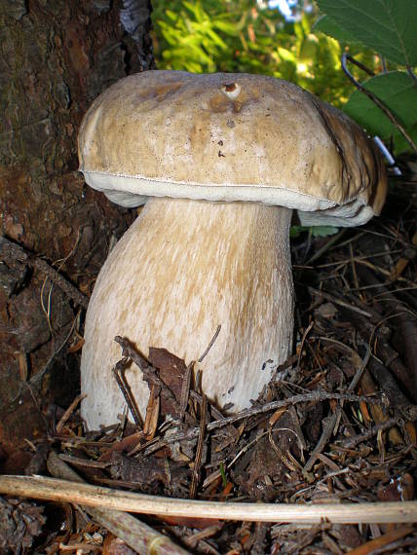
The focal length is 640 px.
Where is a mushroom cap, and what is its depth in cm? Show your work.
Pixel: (231, 146)
Endpoints: (82, 123), (383, 169)
Size in pixels = √((383 - 82)² + (169 - 123)²) = 304 px
Physical size ≈ 11.1 cm
Distance = focal length × physical size / size in pixels = 640 × 11.1 / 304 = 23.4 cm
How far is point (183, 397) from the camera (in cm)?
25.6
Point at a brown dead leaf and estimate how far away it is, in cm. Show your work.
Pixel: (169, 375)
Endpoints: (164, 349), (175, 413)
Size in pixels = √((175 - 164)² + (413 - 349)²) = 65 px
Physical size ≈ 2.6 cm
Distance = focal length × physical size / size in pixels = 640 × 2.6 / 65 = 25.6 cm
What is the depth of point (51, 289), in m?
0.283
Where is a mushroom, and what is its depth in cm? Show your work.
Pixel: (210, 223)
Endpoints: (111, 422), (269, 77)
Size in pixels = √((269 - 111)² + (422 - 77)²) = 379 px
Physical size ≈ 15.4 cm
Distance = focal length × physical size / size in pixels = 640 × 15.4 / 379 = 26.0 cm
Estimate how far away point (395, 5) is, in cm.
26.5
